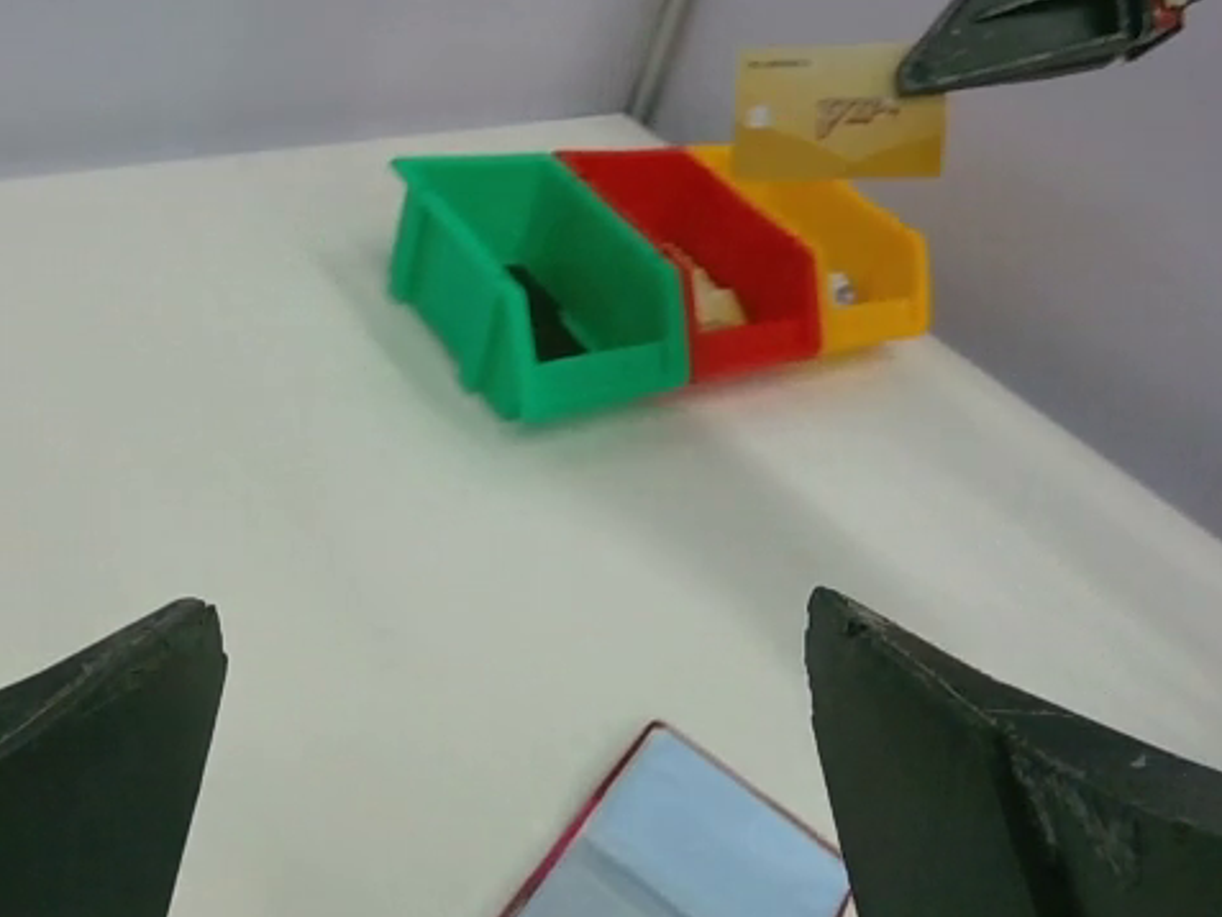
Would turning the camera to the left make the tan card @ (841, 111) drift toward the edge of the frame?

Yes

After a top-bottom mirror of this image, would the tan card @ (841, 111) sit in the left or right half?

Right

